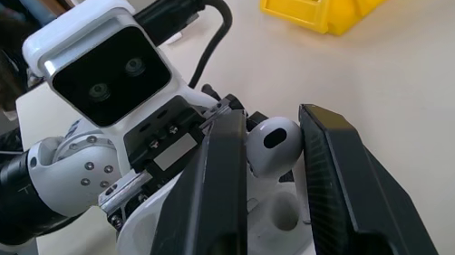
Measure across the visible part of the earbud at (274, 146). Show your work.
True span ≈ 1.6 cm
Edges: (274, 118), (274, 178)
Span in pixels = 178 − 118 = 60 px
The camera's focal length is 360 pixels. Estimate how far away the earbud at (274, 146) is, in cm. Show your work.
Depth = focal length × true span / span in pixels = 360 × 1.6 / 60 = 9.6 cm
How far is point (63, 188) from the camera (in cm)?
23.0
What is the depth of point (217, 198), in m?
0.06
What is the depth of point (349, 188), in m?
0.06
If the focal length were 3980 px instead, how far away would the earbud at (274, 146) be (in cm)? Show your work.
Depth = focal length × true span / span in pixels = 3980 × 1.6 / 60 = 106.1 cm
